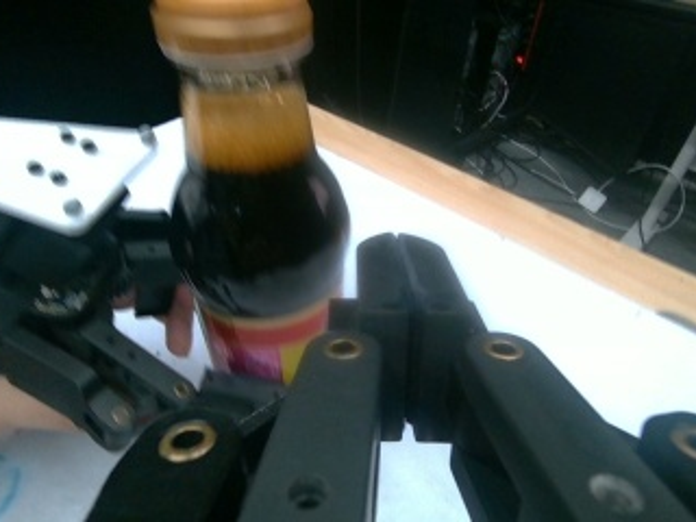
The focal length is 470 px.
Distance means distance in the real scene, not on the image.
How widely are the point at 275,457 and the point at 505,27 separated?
1.94 m

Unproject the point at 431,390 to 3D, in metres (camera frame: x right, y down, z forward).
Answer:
(0.014, 0.022, 0.080)

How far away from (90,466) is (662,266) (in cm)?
46.8

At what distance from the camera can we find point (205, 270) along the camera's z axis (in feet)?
0.50

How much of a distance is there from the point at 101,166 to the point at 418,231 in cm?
29.5

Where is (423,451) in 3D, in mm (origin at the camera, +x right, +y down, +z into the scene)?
(43, 109, 269)

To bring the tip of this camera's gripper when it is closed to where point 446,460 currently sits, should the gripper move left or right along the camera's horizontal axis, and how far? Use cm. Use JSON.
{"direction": "right", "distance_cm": 4.5}

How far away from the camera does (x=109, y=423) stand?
13.5 centimetres

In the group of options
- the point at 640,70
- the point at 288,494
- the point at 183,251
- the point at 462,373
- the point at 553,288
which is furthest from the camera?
the point at 640,70

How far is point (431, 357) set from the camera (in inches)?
3.06

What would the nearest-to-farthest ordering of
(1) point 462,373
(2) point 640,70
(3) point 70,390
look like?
(1) point 462,373
(3) point 70,390
(2) point 640,70

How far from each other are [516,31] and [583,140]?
474 mm

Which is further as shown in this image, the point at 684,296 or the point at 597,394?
the point at 684,296

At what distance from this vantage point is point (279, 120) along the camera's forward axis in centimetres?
13.8

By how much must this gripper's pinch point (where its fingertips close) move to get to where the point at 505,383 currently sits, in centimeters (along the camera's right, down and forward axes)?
(1.0, 1.0, -5.0)

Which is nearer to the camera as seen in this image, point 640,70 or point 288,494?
point 288,494

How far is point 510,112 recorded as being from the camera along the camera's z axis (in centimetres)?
189.7

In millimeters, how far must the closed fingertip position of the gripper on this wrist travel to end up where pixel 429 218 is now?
330

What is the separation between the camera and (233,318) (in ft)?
0.52

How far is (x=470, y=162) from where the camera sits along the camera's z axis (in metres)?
1.83

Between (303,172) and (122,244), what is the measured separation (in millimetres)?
88

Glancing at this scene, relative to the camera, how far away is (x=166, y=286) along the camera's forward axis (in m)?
0.20

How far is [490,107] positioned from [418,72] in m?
0.48

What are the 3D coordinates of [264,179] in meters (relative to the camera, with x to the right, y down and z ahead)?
(-0.025, -0.024, 0.141)

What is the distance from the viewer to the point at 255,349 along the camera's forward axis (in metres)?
0.16

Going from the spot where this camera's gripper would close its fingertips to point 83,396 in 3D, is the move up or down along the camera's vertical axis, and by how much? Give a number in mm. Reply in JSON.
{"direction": "down", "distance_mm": 32}

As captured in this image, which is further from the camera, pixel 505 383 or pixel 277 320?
pixel 277 320
